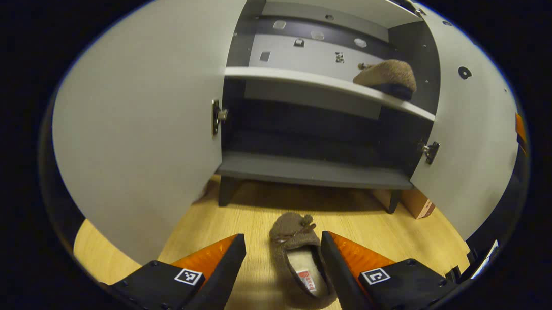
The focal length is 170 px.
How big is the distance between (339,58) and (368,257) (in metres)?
0.612

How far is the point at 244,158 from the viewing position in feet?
1.117

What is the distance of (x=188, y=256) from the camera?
8.6cm

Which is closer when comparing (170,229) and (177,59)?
(177,59)

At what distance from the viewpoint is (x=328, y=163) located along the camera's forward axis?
360 millimetres

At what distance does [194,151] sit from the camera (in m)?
0.191

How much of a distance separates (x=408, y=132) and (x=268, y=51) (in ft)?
1.721

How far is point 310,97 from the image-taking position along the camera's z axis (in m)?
0.504

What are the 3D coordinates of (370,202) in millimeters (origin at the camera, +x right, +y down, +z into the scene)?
(284, 157, 407)

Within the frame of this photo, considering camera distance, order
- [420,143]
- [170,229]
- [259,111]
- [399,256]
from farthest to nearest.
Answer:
1. [259,111]
2. [420,143]
3. [399,256]
4. [170,229]

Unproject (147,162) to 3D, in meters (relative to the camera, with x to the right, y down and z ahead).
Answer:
(-0.108, 0.005, 0.105)

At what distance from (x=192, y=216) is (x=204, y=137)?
21.6 centimetres

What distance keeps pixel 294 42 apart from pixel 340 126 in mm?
376

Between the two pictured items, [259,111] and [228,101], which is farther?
[259,111]

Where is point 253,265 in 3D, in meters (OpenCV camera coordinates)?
(-0.041, 0.217, 0.220)

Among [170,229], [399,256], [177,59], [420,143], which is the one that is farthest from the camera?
[420,143]

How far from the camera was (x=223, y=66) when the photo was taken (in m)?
0.221

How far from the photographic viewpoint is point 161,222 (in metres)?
0.122

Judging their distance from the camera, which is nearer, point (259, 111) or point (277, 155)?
point (277, 155)

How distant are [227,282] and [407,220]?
517 mm

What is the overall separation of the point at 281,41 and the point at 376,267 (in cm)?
63.3

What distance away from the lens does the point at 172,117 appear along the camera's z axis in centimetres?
13.1

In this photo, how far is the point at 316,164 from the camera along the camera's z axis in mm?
353
